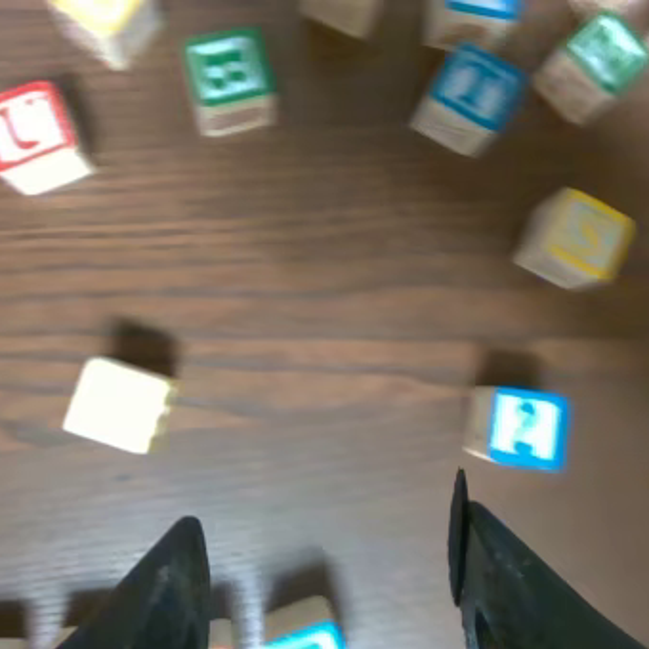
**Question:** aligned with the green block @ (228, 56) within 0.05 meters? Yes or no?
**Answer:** No

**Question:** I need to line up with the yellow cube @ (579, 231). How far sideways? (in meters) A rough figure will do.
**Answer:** 0.11 meters right

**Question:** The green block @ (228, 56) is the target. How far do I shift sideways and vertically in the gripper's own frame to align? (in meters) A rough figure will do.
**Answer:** 0.04 meters left; 0.07 meters up

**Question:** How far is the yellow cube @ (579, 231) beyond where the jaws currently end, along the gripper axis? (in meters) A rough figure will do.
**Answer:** 0.18 meters

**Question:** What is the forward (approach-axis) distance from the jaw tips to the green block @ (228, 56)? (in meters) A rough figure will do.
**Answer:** 0.20 meters

